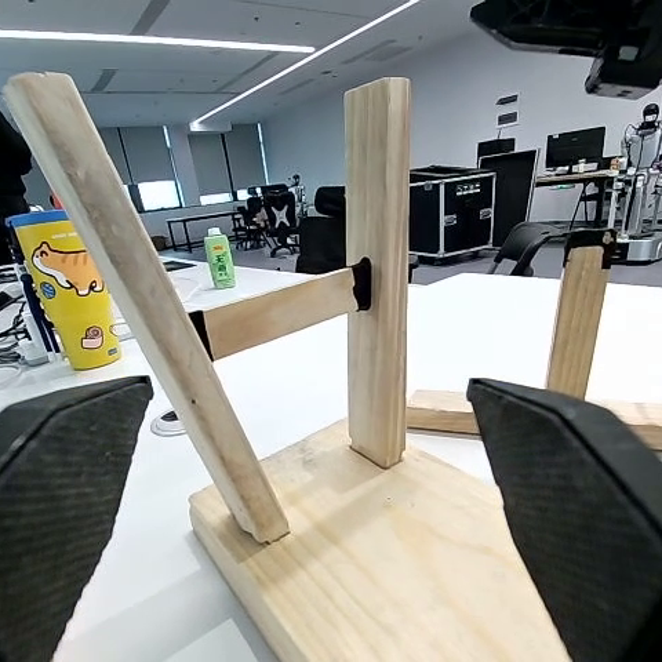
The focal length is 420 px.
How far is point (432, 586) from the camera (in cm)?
17.9
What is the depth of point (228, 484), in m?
0.197
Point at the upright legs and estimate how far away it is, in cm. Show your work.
Pixel: (378, 269)
Endpoints: (377, 80), (377, 465)
Span in the image = 465 - 80 = 385 px
Real span ≈ 21.4 cm
Depth = focal length × real span / span in the image = 420 × 21.4 / 385 = 23.3 cm
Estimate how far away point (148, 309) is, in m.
0.163
